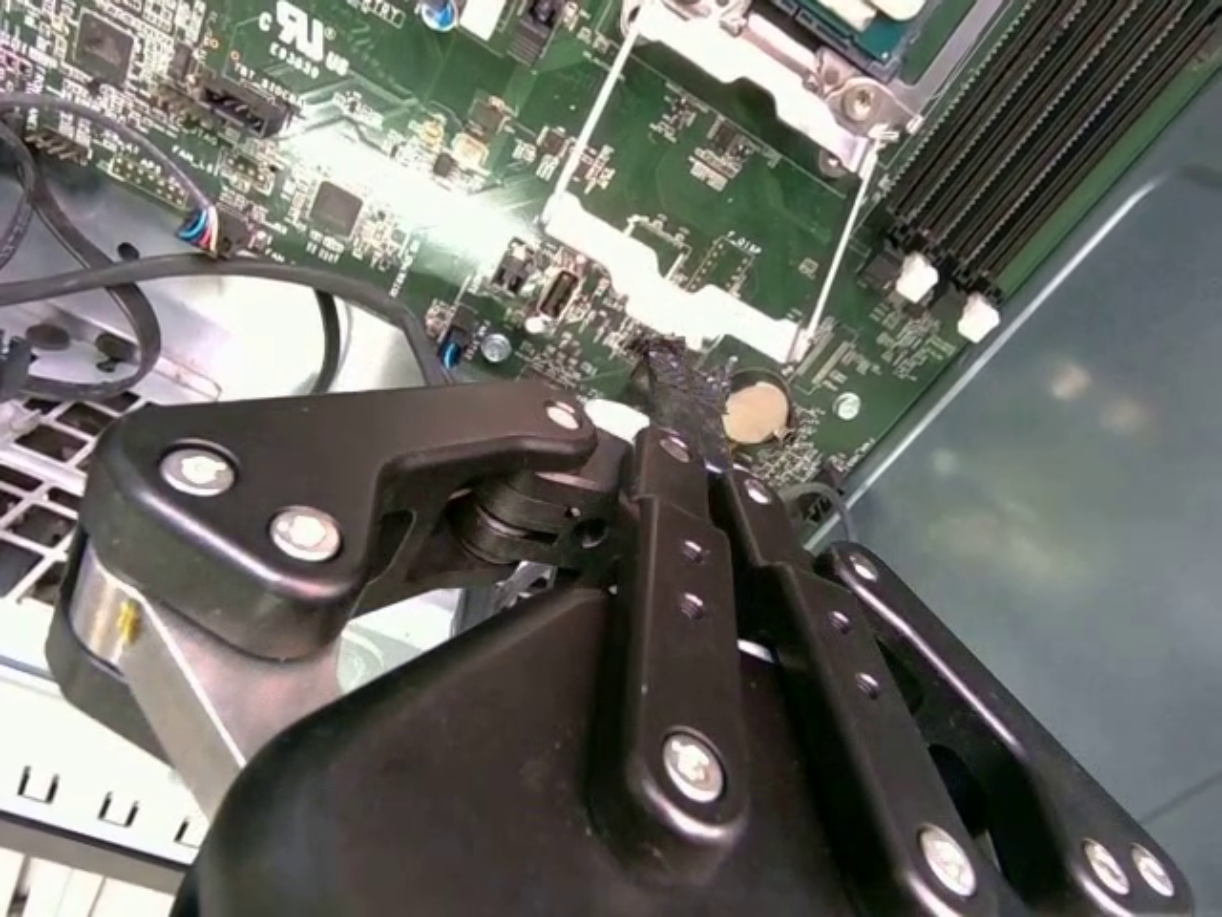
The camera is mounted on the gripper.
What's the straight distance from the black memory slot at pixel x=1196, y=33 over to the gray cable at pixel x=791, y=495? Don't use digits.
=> fourteen centimetres
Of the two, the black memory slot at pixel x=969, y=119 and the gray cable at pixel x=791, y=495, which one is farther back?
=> the gray cable
